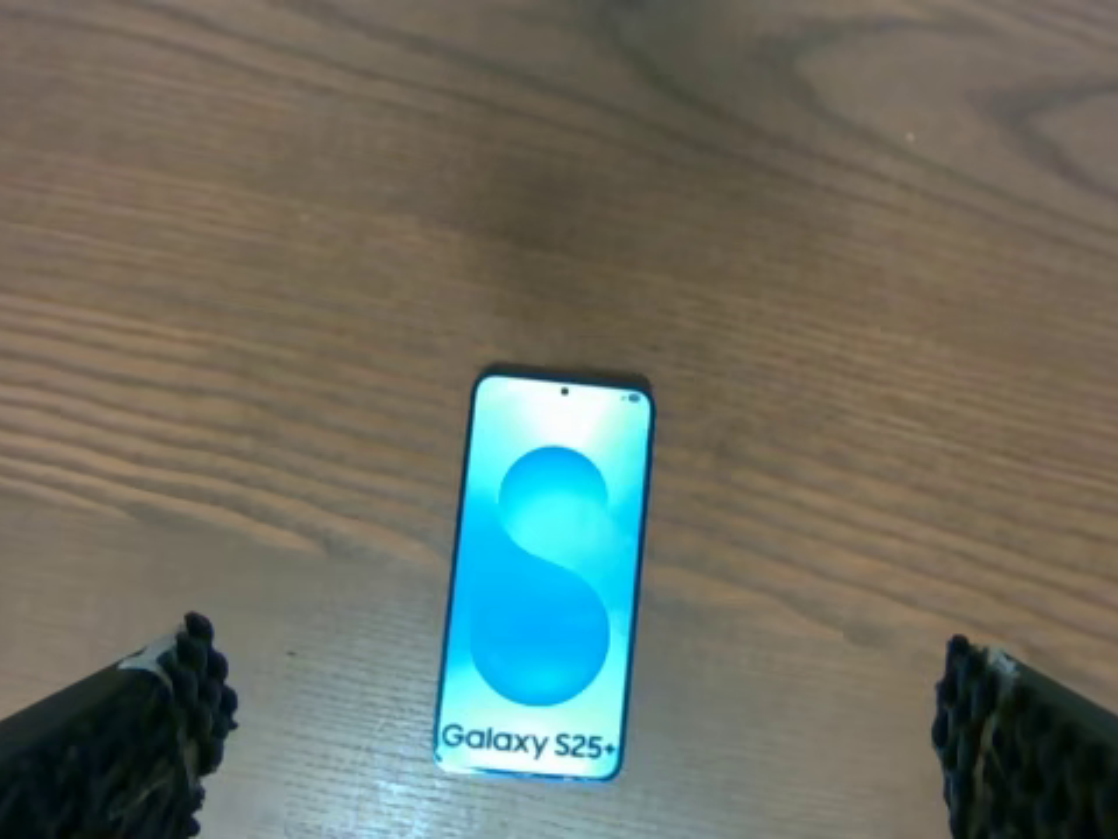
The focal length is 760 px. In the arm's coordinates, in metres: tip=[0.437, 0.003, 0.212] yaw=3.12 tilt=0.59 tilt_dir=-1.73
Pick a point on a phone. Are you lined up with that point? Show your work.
Phone: pixel (553, 499)
Where the gripper would land: (539, 569)
Error right in the picture ~ 0.005 m
Error up in the picture ~ 0.028 m
Picture right, in the arm's axes = (cos(yaw), sin(yaw)) = (cos(3.12), sin(3.12)) = (-1.000, 0.022)
Picture up, in the arm's axes = (-sin(yaw), cos(yaw)) = (-0.022, -1.000)
Move = error right * picture right + error up * picture up = 0.005 * (-1.000, 0.022) + 0.028 * (-0.022, -1.000) = (-0.006, -0.028) m
Goal = tip + move = (0.437, 0.003) + (-0.006, -0.028) = (0.431, -0.025) m
Length of the move = sqrt((-0.006)**2 + (-0.028)**2) = 0.029 m
Lined up (within 0.02 m)? 0.029 >= 0.02, so no
